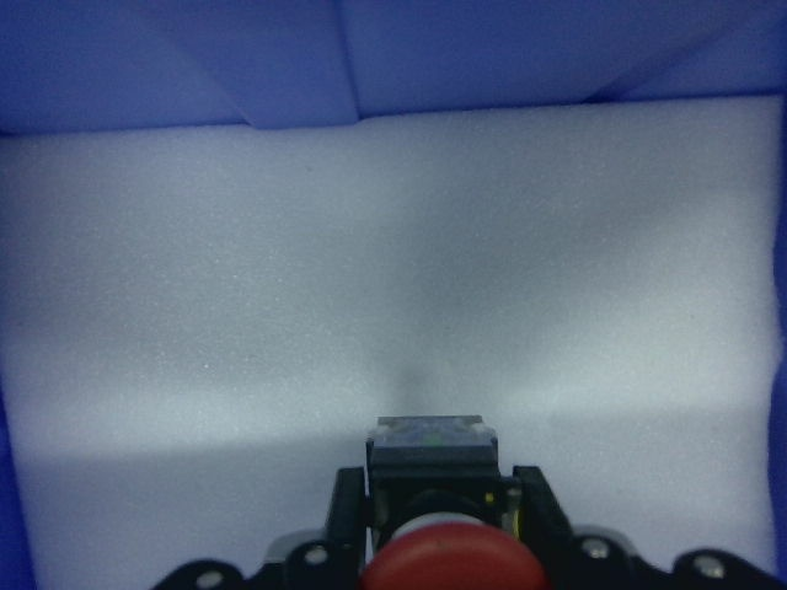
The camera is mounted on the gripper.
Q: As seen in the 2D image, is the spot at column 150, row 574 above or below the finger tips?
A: The spot at column 150, row 574 appears below the finger tips in the 2D image.
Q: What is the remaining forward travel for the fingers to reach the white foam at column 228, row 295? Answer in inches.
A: 1.3 inches.
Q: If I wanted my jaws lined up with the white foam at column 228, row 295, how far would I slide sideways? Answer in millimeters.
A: Probably 67 millimeters left.
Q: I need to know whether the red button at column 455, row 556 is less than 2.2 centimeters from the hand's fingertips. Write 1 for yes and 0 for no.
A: 0
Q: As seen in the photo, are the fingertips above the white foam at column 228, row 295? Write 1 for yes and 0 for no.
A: 0.
